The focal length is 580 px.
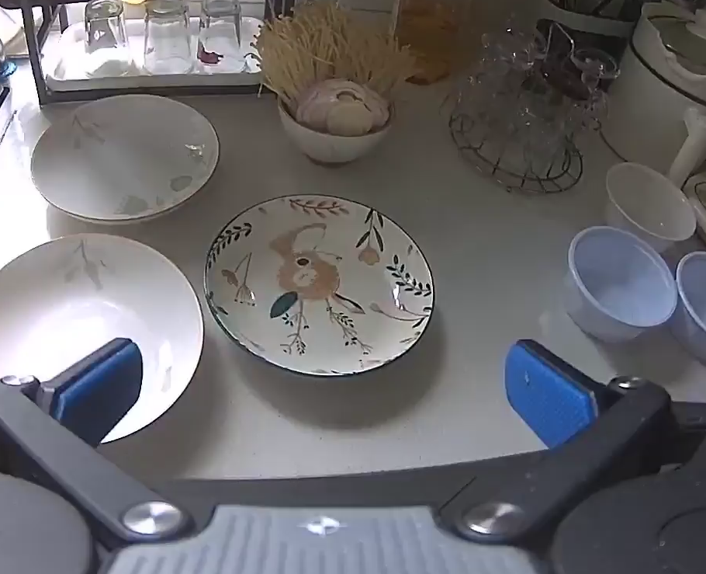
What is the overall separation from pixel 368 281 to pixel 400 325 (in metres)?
0.051

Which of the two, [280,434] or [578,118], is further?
[578,118]

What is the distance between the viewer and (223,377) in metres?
0.426

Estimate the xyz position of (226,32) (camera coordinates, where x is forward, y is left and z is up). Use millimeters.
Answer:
(626, 149, 298)

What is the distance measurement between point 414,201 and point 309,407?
250 millimetres

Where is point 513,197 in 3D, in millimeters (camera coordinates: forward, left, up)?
(606, -175, 94)

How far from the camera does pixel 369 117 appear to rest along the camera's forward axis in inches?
20.30

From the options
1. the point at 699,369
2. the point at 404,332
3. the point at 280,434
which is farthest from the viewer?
the point at 699,369

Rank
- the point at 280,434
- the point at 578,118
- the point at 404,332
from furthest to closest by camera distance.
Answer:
the point at 578,118 → the point at 404,332 → the point at 280,434

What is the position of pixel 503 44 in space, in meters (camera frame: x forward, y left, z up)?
(0.547, -0.159, 0.245)

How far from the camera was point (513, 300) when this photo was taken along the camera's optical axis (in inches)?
20.44

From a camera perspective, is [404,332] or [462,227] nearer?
[404,332]

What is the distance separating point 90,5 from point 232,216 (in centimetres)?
32.7

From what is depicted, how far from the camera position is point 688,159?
584 millimetres

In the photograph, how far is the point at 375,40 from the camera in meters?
0.565

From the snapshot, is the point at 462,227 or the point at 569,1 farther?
the point at 569,1

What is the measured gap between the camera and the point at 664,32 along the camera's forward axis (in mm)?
575

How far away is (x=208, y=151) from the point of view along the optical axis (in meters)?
0.528

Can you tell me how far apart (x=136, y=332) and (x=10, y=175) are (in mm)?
240

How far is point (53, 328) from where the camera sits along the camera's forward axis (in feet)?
1.374

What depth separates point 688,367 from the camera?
50.0cm

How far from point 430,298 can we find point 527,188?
0.233m

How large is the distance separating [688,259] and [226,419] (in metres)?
0.465
